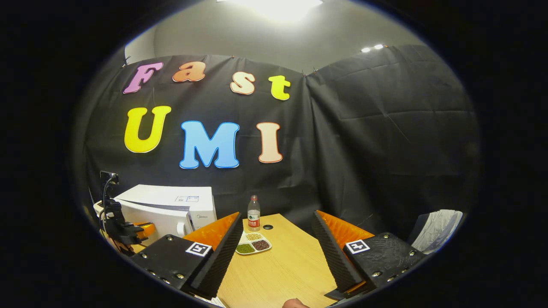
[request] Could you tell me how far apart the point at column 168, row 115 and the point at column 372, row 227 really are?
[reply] About 1534 mm apart.
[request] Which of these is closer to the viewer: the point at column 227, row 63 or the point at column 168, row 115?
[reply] Pretty sure it's the point at column 168, row 115.
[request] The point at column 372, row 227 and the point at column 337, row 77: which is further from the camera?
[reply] The point at column 337, row 77 is further.
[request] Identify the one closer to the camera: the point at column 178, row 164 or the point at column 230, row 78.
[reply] I'd say the point at column 178, row 164.
